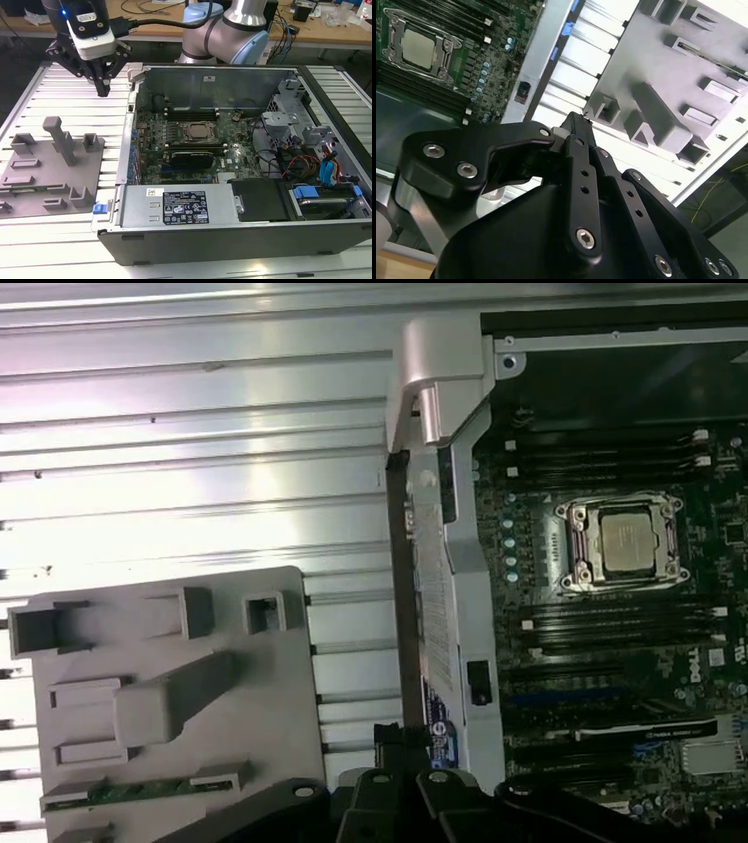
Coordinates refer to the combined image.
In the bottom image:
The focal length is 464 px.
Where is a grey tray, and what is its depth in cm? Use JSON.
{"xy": [281, 669], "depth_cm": 36.4}
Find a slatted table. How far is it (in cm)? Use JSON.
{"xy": [176, 459], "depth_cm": 37.5}
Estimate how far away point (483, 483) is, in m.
0.36
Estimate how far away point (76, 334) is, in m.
0.38
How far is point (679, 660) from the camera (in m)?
0.36
